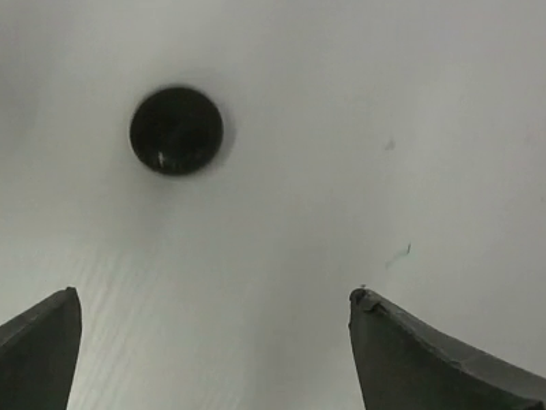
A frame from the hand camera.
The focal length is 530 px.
Q: Is the point at x=116, y=75 in front of the point at x=33, y=366, as seen from the camera?
A: no
Q: What's the as-the-crow-flies distance from the point at x=116, y=75 to the point at x=120, y=338? (Unit: metres)
A: 0.144 m
Q: Which one's nearer, the point at x=120, y=338 or the point at x=300, y=11?
A: the point at x=120, y=338
Q: Tell me the distance from the viewpoint to the point at x=0, y=261. (Unit: metres)
A: 0.271 m
Q: What's the depth of the point at x=75, y=279 in this frame? (Unit: metres)
A: 0.270 m
Q: How far away from the viewer does the point at x=118, y=64 sit? (Unit: metres)
A: 0.298 m
Q: How far is the point at x=300, y=11 located from the point at x=118, y=64? (Unit: metres)
A: 0.107 m
